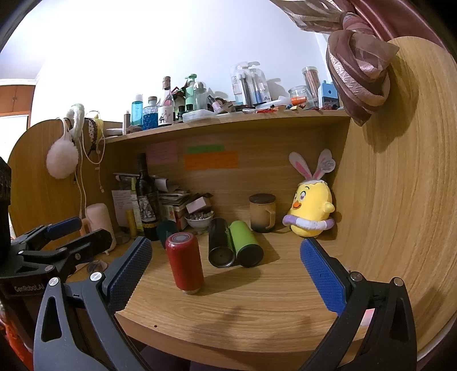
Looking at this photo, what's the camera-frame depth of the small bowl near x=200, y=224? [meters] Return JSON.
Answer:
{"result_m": 0.613}
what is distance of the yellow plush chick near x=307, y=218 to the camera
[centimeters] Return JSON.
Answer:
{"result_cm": 45.9}
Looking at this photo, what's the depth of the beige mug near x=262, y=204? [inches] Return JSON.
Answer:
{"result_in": 21.7}
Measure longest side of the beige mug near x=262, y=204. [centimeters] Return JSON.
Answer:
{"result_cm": 13.4}
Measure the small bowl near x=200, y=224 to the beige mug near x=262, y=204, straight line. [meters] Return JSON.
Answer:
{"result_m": 0.228}
